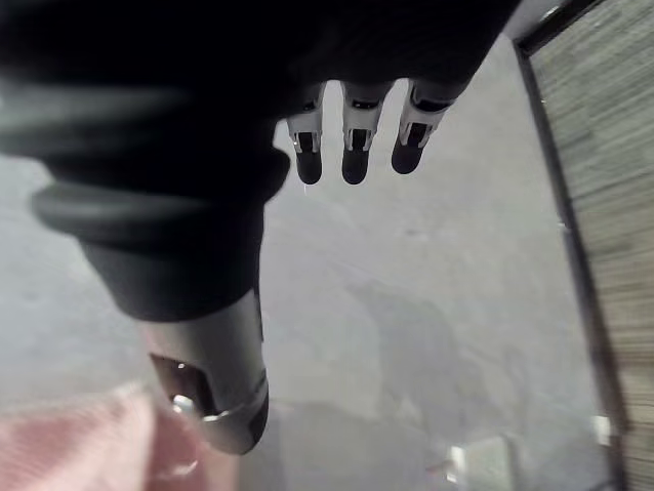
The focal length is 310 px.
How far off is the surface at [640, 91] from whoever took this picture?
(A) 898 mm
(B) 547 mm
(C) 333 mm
B
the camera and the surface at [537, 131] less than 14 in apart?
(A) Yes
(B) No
B
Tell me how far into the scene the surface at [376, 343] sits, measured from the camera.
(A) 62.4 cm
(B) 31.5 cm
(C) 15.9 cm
B
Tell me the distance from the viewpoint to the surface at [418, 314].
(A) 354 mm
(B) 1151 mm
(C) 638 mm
A
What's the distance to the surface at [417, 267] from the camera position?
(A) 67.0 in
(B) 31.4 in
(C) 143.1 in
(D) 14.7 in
D
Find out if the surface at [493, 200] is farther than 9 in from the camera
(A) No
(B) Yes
B
